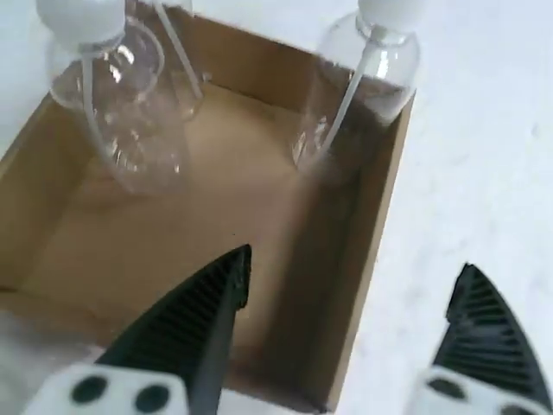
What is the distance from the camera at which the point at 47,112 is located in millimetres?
177

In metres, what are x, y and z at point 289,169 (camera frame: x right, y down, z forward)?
(0.003, -0.024, 0.241)

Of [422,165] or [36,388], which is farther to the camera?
[422,165]

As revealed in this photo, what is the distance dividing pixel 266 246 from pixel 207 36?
123 millimetres

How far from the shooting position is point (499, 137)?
26.4 cm

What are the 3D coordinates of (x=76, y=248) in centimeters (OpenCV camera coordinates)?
(-11.0, 2.1, 20.6)

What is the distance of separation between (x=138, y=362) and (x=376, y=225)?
0.380ft

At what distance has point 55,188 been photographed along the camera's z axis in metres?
0.20

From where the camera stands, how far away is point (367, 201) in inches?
8.05

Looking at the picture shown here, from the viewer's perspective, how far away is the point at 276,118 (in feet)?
0.83

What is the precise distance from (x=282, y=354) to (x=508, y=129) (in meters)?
0.21

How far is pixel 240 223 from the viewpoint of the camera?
0.735 feet

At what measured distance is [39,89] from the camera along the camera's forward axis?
23.2cm

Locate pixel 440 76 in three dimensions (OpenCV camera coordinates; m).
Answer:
(0.110, -0.093, 0.278)

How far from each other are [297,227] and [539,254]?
0.15 metres

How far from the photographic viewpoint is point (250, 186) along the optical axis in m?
0.23

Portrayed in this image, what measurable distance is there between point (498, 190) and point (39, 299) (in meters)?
0.27

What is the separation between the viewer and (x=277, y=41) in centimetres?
21.5

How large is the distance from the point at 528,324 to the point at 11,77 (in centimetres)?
33.3
